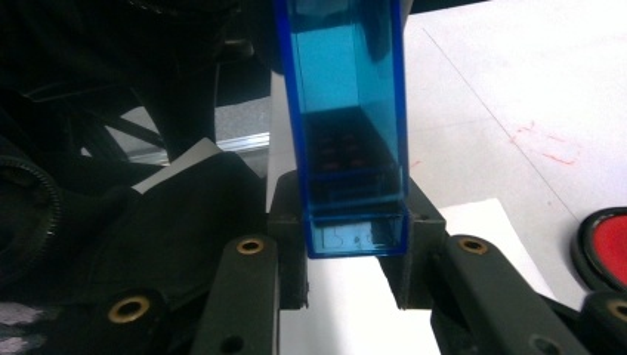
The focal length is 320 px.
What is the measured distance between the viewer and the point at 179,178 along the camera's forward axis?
0.307 m

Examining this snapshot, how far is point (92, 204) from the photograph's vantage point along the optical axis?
0.829 feet

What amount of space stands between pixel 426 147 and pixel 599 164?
11.6 centimetres

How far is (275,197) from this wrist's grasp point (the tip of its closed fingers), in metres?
0.029

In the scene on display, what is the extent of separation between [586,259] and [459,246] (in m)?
0.152

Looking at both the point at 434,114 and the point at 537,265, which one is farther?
the point at 434,114

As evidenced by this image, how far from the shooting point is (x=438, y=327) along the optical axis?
0.074m

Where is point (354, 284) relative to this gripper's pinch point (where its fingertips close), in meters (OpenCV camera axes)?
(0.016, 0.058, 0.079)

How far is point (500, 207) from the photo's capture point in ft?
0.695

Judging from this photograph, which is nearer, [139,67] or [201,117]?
[139,67]

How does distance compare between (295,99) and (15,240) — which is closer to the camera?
(295,99)

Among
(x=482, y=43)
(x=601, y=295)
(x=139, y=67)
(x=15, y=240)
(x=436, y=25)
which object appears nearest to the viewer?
(x=601, y=295)

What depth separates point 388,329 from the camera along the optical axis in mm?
171

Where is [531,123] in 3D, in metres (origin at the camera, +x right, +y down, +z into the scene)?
(0.180, -0.044, 0.262)

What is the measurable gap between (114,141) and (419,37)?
4.353ft

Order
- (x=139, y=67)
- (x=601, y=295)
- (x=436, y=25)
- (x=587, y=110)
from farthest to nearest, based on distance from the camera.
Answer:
(x=436, y=25) > (x=139, y=67) > (x=587, y=110) > (x=601, y=295)

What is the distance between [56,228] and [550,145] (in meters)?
0.339

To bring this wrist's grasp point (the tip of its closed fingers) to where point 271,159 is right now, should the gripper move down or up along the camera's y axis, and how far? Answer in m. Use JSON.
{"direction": "up", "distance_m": 0.022}

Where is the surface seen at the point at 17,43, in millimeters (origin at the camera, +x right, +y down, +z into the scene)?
(-258, -116, 279)

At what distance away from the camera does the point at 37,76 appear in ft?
1.002

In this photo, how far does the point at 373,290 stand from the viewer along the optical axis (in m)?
0.187

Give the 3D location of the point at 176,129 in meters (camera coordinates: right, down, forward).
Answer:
(-0.169, -0.059, 0.398)

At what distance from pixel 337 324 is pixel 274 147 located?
165 millimetres

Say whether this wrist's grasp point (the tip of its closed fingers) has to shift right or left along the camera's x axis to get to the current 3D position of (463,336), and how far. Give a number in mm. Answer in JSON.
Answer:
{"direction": "right", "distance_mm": 21}

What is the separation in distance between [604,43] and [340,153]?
40.2 centimetres

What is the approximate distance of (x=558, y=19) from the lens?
37.0 centimetres

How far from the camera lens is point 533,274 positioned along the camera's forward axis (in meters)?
0.179
